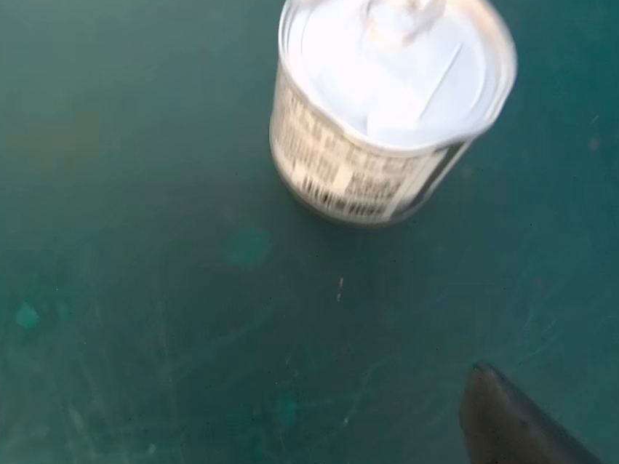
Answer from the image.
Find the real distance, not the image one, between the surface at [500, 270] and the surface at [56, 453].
about 17.3 cm
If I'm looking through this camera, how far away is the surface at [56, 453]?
about 16.6 cm
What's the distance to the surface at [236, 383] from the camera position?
about 18.4 cm
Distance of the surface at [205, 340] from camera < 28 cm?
yes
